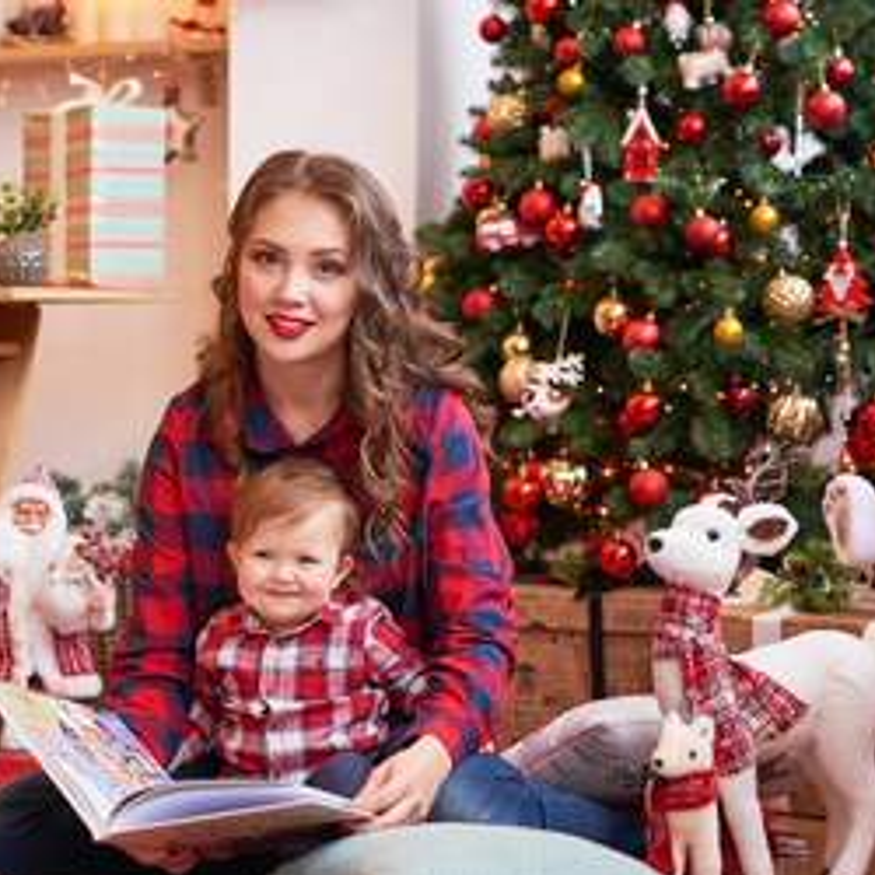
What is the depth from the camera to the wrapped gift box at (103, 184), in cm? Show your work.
Edges: (95, 103), (94, 286)
Physical size across the line of sight ≈ 29.8 cm
Size in pixels = √((95 − 94)² + (286 − 103)²) = 183 px
Focal length ≈ 2010 px
Depth = focal length × physical size ÷ size in pixels = 2010 × 29.8 ÷ 183 = 327.3 cm
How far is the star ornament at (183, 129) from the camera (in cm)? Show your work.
Edges: (179, 87), (182, 160)
Physical size across the line of sight ≈ 13.6 cm
Size in pixels = √((182 − 179)² + (160 − 87)²) = 73 px
Depth = focal length × physical size ÷ size in pixels = 2010 × 13.6 ÷ 73 = 374.5 cm
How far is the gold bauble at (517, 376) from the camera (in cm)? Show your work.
Edges: (529, 354), (506, 401)
Physical size across the line of sight ≈ 8.3 cm
Size in pixels = √((529 − 506)² + (401 − 354)²) = 52 px
Depth = focal length × physical size ÷ size in pixels = 2010 × 8.3 ÷ 52 = 320.8 cm
